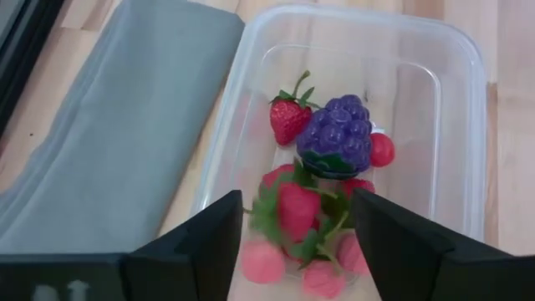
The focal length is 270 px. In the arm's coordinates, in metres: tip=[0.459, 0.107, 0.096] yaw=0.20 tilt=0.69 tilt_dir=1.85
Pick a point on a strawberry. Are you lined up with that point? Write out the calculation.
Strawberry: pixel (298, 208)
Where the gripper would land if it went straight down: (293, 213)
Offset right in the picture ≈ 0.003 m
Offset up in the picture ≈ 0.003 m
Picture right, in the arm's axes = (cos(yaw), sin(yaw)) = (cos(0.20), sin(0.20)) = (0.980, 0.199)
Picture up, in the arm's axes = (-sin(yaw), cos(yaw)) = (-0.199, 0.980)
Move = offset right · picture right + offset up · picture up = 0.003 · (0.980, 0.199) + 0.003 · (-0.199, 0.980) = (0.002, 0.004) m
New position = tip + move = (0.459, 0.107) + (0.002, 0.004) = (0.461, 0.111) m
Length of the move = √(0.002² + 0.004²) = 0.004 m
Lined up (within 0.02 m)? 0.004 < 0.02, so yes
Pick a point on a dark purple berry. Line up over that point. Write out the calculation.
Dark purple berry: pixel (336, 136)
Where the gripper would land if it went straight down: (293, 213)
Offset right in the picture ≈ 0.026 m
Offset up in the picture ≈ 0.045 m
Picture right, in the arm's axes = (cos(yaw), sin(yaw)) = (cos(0.20), sin(0.20)) = (0.980, 0.199)
Picture up, in the arm's axes = (-sin(yaw), cos(yaw)) = (-0.199, 0.980)
Move = offset right · picture right + offset up · picture up = 0.026 · (0.980, 0.199) + 0.045 · (-0.199, 0.980) = (0.017, 0.049) m
New position = tip + move = (0.459, 0.107) + (0.017, 0.049) = (0.476, 0.156) m
Length of the move = √(0.017² + 0.049²) = 0.052 m
Lined up to begin with (within 0.02 m)? 0.052 ≥ 0.02, so no
